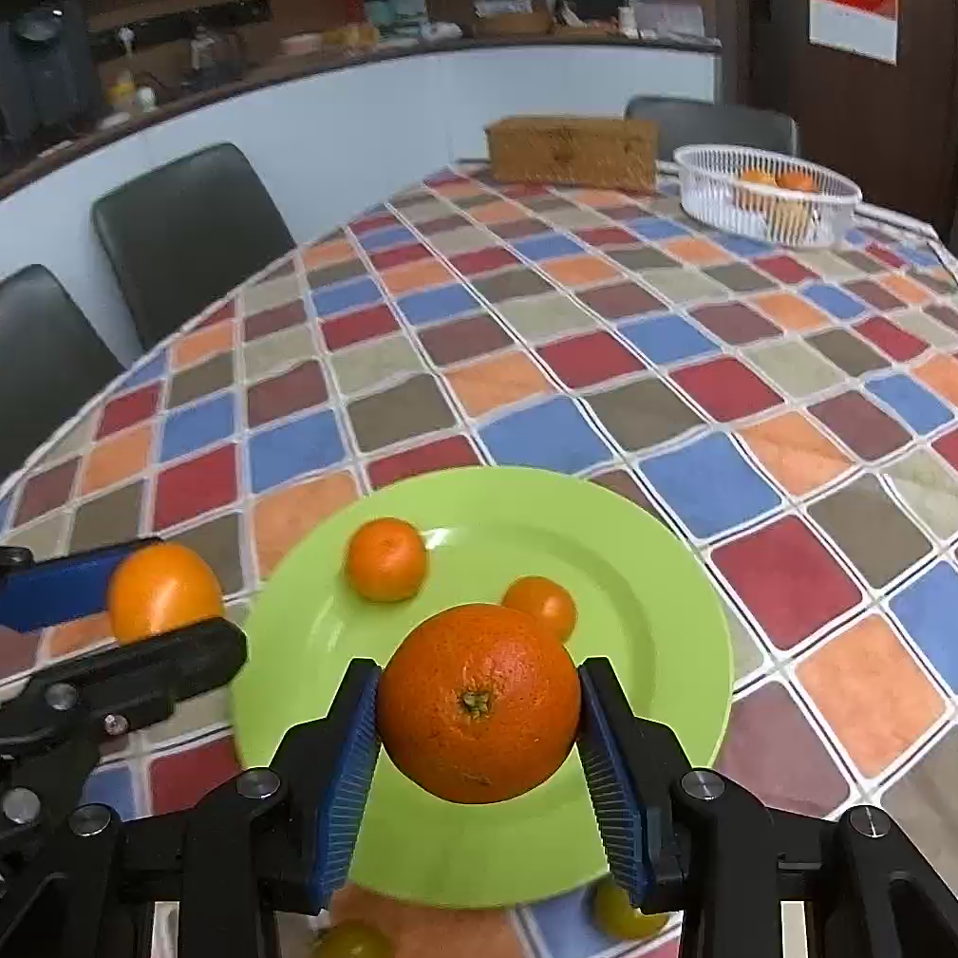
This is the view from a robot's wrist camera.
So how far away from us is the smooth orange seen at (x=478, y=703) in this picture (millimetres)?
101mm.
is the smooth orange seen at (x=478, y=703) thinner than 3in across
Yes.
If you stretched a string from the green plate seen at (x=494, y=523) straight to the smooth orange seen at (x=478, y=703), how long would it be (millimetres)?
203mm.
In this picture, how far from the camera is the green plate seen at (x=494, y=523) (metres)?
0.302m.
